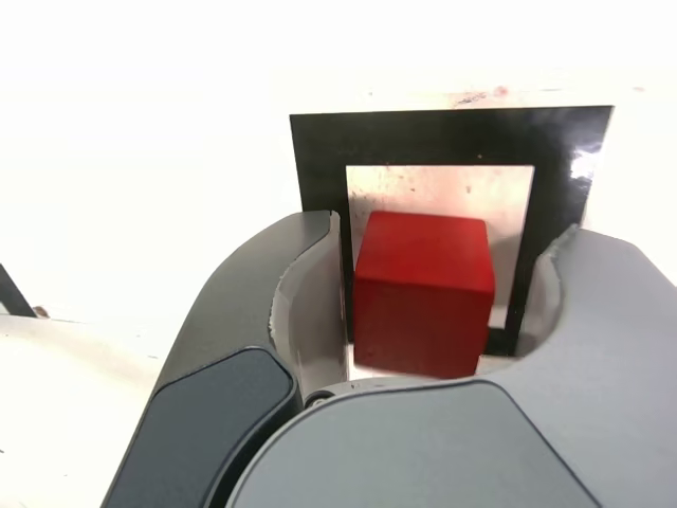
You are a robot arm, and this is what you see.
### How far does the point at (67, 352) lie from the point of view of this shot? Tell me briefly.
25.0 cm, roughly.

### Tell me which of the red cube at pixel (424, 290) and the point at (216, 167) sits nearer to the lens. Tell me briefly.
That's the red cube at pixel (424, 290).

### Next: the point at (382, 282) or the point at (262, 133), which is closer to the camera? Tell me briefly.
The point at (382, 282) is closest.

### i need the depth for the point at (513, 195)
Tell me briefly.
13.7 cm.

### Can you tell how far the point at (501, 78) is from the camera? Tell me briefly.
It's roughly 11.9 cm from the lens.

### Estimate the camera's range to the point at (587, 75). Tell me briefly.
Close to 11.4 cm.

